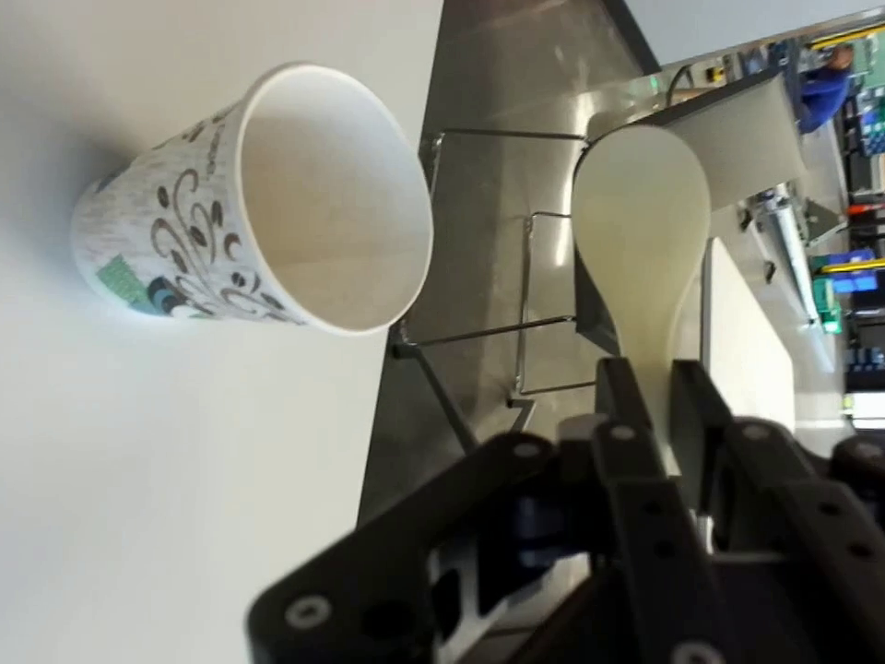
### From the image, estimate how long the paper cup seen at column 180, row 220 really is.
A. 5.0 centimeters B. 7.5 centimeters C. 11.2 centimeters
C

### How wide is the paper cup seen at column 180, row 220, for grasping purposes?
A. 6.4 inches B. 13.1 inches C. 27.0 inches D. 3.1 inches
D

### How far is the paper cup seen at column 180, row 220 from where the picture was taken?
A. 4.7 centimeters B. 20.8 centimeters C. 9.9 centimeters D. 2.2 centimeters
B

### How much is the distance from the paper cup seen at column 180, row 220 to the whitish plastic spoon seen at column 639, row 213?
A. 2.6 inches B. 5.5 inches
B

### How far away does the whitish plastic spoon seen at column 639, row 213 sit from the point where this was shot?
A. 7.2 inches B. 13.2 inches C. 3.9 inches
A

